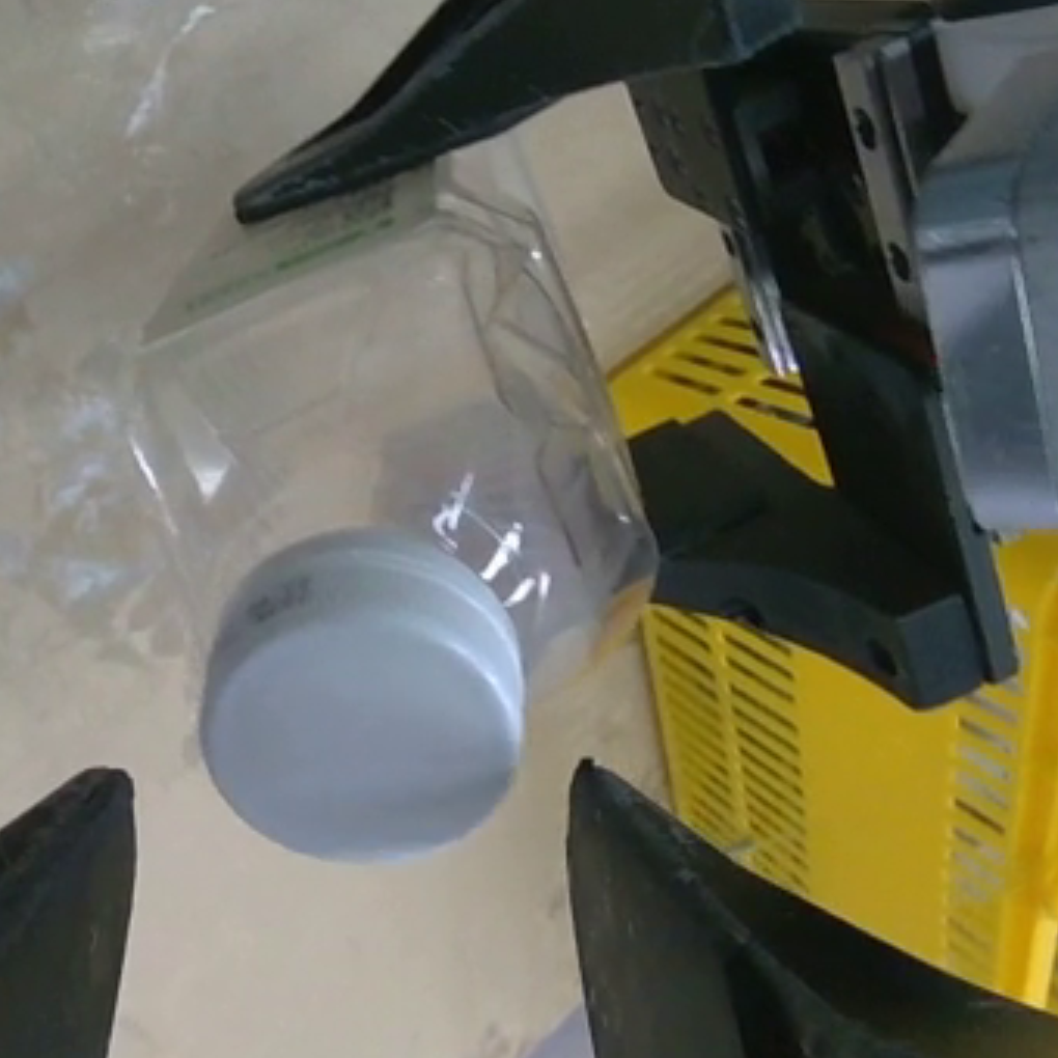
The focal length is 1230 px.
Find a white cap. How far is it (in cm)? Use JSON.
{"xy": [365, 692], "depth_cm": 14.5}
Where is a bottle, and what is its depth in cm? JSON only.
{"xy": [378, 443], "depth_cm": 18.6}
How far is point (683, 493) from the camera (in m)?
0.25
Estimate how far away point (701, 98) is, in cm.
20.5
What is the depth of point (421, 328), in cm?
18.3
